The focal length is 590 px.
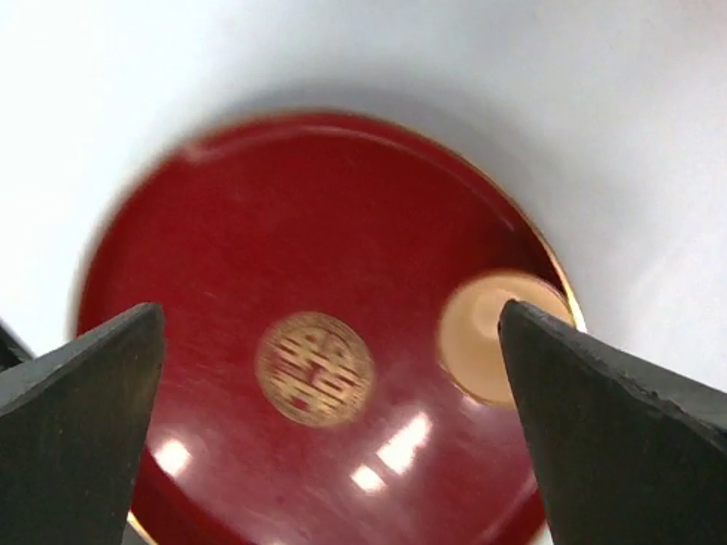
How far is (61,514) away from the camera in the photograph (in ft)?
0.311

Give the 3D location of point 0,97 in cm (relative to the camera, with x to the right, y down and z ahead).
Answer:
(-23.2, -11.2, 35.3)

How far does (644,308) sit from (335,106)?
19.8 centimetres

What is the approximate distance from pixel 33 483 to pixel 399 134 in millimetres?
250

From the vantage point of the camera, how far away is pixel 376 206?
0.322 metres

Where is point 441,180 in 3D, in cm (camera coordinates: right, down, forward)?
(4.1, -5.0, 31.2)

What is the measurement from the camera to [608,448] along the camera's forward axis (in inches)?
3.73

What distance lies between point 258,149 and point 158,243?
0.085 metres

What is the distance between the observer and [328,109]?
0.322 metres

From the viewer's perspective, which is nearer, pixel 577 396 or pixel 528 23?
pixel 577 396

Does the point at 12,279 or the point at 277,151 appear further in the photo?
the point at 12,279

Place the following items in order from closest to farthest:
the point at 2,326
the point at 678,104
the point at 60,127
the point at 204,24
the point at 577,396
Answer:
the point at 577,396 → the point at 678,104 → the point at 204,24 → the point at 60,127 → the point at 2,326

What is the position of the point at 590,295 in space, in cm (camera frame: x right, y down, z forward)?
(12.0, 1.2, 31.7)

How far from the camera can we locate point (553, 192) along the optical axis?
12.26 inches

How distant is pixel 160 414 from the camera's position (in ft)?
1.203

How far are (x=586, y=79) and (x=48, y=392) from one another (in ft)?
0.957

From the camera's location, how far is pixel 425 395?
1.104ft

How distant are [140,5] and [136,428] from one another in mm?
290

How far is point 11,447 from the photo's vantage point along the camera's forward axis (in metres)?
0.080

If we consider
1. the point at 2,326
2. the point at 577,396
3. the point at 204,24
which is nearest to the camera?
the point at 577,396

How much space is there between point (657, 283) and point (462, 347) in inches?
4.57

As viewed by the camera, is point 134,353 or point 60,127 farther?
point 60,127

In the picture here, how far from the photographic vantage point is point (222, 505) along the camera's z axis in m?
0.371
